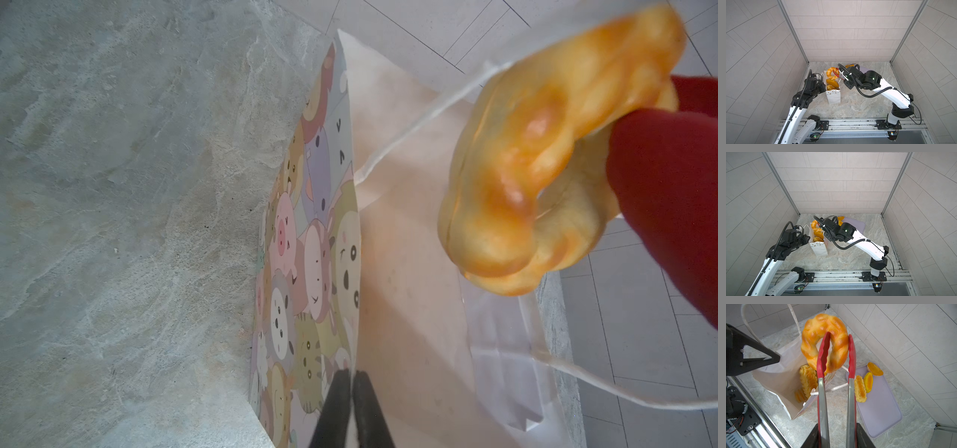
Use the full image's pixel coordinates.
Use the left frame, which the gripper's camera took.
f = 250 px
<question>What's the distance from the claw tips to the bag at pixel (x=311, y=232)? Roughly is fine. Reply in plain English.</question>
<answer>Roughly 7cm.</answer>
